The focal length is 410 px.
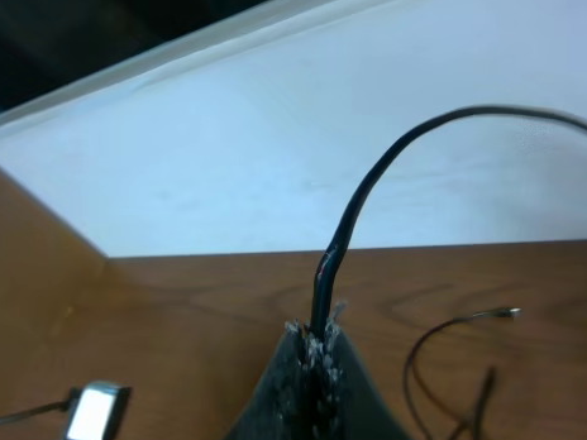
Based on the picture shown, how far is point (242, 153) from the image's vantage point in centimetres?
57.6

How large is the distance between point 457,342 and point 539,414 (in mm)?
111

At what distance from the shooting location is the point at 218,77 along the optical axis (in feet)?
1.602

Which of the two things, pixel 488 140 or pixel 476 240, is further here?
pixel 476 240

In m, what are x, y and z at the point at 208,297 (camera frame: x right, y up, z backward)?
(-0.153, -0.141, -0.748)

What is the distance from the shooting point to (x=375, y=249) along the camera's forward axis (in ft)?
2.117

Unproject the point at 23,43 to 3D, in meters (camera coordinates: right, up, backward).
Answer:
(-0.417, 0.273, -0.643)

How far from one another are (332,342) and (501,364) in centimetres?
45.0

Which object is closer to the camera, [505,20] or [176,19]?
[505,20]

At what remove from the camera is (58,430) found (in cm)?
69.2

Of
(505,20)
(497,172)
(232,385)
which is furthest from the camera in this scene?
(232,385)

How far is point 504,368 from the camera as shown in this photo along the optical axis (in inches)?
17.53

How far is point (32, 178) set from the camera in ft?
2.711

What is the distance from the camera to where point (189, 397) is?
24.23 inches

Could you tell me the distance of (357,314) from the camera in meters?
0.580

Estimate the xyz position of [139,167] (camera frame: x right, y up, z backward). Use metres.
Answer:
(-0.251, 0.086, -0.679)

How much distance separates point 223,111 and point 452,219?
13.14 inches

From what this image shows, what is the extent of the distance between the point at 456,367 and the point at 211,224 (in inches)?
18.23

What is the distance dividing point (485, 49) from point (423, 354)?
34.7 centimetres

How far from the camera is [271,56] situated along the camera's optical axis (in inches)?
17.45

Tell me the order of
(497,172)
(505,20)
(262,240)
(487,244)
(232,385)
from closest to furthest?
(505,20) < (497,172) < (487,244) < (232,385) < (262,240)

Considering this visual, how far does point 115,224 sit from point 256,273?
34.1 cm

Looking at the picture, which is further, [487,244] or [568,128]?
[487,244]
